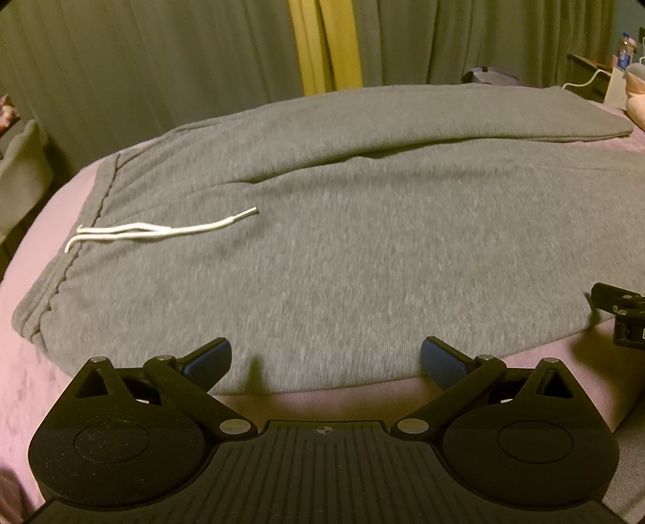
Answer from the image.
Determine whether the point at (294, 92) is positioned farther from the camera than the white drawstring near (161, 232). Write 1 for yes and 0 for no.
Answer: 1
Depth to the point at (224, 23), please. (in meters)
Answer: Its depth is about 0.716 m.
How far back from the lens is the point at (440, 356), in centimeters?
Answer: Somewhere near 11.4 cm.
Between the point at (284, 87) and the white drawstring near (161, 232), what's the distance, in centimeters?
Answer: The distance is about 93.4 cm.
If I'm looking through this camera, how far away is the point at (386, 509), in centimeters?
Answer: The camera is 3.9 cm from the point at (386, 509).
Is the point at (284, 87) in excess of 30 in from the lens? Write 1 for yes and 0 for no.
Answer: 1
